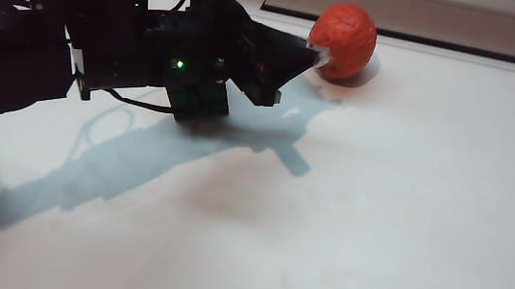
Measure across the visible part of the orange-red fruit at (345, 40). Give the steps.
Physical size ≈ 7.1 cm
Edge pixels: (331, 7), (358, 72)
Size in the image = √((358 - 331)² + (72 - 7)²) = 70 px
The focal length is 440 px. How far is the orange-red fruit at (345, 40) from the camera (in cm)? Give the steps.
Distance = focal length · physical size / size in the image = 440 · 7.1 / 70 = 44.6 cm
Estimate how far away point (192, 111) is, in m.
0.445
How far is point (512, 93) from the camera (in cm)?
48.5
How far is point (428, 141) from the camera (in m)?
0.443
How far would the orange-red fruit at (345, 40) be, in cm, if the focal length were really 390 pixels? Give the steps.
Distance = focal length · physical size / size in the image = 390 · 7.1 / 70 = 39.6 cm
